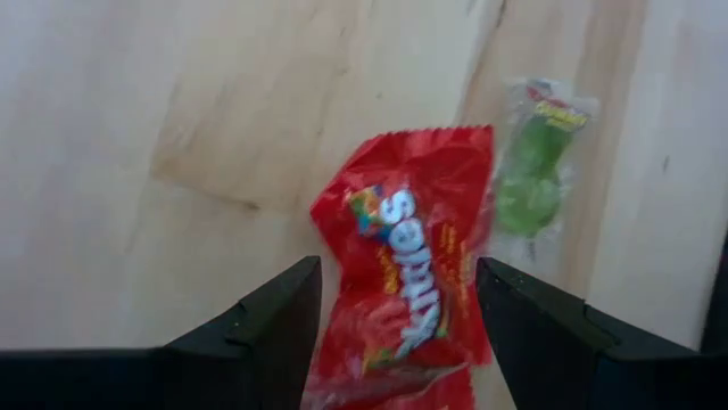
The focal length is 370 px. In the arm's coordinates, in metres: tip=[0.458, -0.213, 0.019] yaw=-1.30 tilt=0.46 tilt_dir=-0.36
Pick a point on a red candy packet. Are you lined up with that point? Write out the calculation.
Red candy packet: pixel (400, 218)
Where the gripper would land: (401, 272)
Gap right in the image ≈ -0.001 m
Gap up in the image ≈ 0.016 m
Image right, in the arm's axes = (cos(yaw), sin(yaw)) = (cos(-1.30), sin(-1.30)) = (0.267, -0.964)
Image up, in the arm's axes = (-sin(yaw), cos(yaw)) = (0.964, 0.267)
Move = gap right × image right + gap up × image up = -0.001 × (0.267, -0.964) + 0.016 × (0.964, 0.267) = (0.015, 0.005) m
Goal = tip + move = (0.458, -0.213) + (0.015, 0.005) = (0.473, -0.208) m
Length of the move = √(0.015² + 0.005²) = 0.016 m
Lined up (within 0.02 m)? 0.016 < 0.02, so yes
